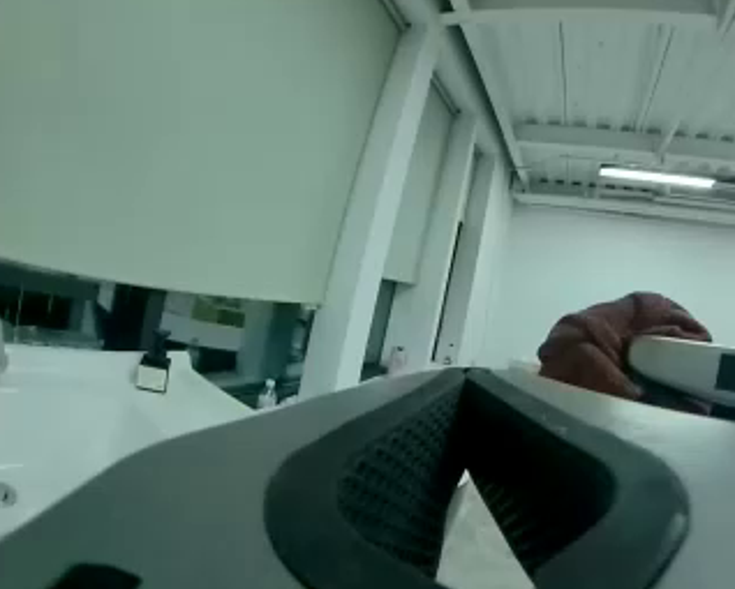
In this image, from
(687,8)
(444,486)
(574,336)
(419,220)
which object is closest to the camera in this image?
(444,486)

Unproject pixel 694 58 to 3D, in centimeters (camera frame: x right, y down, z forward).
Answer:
(204.1, -141.4, 124.1)

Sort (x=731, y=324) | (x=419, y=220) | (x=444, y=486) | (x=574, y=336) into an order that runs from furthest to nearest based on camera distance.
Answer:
1. (x=731, y=324)
2. (x=419, y=220)
3. (x=574, y=336)
4. (x=444, y=486)

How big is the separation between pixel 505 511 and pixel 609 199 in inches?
176.04

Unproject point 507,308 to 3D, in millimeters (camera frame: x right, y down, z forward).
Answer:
(1715, 224, 4178)

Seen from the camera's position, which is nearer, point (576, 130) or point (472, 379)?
point (472, 379)

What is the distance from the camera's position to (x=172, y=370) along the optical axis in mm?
916

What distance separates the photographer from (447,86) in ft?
7.133

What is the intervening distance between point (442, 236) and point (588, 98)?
168.4cm

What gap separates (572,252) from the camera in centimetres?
380.8

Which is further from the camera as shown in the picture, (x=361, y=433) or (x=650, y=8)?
(x=650, y=8)

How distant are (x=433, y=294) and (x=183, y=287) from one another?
1777 mm

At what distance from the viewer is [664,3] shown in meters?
0.925

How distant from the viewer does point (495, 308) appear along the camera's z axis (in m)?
4.248

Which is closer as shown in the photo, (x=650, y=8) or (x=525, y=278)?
(x=650, y=8)

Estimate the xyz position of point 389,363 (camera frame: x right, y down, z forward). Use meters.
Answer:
(0.146, 0.492, 2.537)

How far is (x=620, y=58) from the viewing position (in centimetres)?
156.1

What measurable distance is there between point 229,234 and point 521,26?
6.848 ft

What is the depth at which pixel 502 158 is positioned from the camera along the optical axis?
3.324 m

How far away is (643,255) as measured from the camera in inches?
132.72

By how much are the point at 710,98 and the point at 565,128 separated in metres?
1.349

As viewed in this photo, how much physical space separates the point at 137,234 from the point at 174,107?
1.214 ft

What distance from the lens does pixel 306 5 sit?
1.093 m
